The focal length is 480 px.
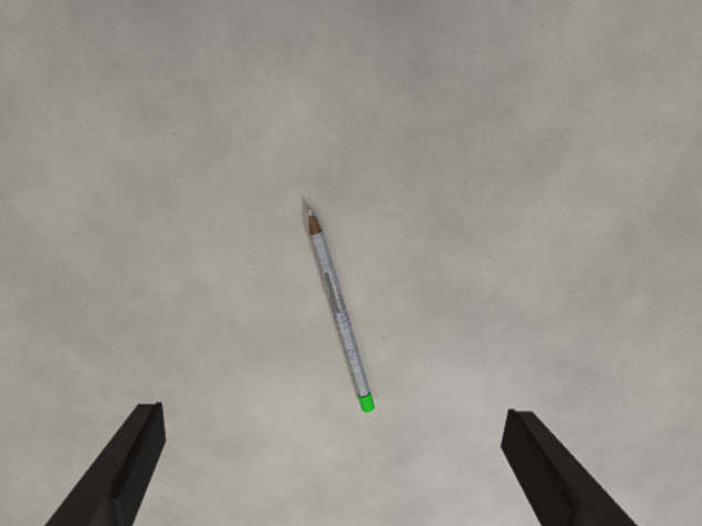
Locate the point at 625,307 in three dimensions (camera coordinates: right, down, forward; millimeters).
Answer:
(147, 24, 273)

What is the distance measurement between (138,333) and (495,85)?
215 millimetres

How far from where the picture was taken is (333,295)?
0.243 metres

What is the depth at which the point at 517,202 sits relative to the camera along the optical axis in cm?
24.4

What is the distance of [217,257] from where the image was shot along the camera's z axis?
23.7 cm

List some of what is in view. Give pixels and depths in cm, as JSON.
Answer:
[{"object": "pencil", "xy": [339, 313], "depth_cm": 24.8}]

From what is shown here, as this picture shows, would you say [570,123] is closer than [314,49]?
No

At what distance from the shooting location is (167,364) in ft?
0.839

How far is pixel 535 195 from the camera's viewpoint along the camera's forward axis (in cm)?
24.4

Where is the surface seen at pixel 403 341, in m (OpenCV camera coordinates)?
(0.028, 0.043, 0.266)

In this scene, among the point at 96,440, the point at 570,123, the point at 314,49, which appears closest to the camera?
the point at 314,49

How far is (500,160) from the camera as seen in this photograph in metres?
0.235

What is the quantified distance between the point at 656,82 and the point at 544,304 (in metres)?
0.116

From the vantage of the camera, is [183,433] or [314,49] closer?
[314,49]

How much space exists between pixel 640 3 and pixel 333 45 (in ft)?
0.437

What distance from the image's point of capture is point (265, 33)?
20.3 centimetres

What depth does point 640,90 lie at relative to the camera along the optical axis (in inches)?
9.10

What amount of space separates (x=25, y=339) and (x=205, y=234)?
0.116m
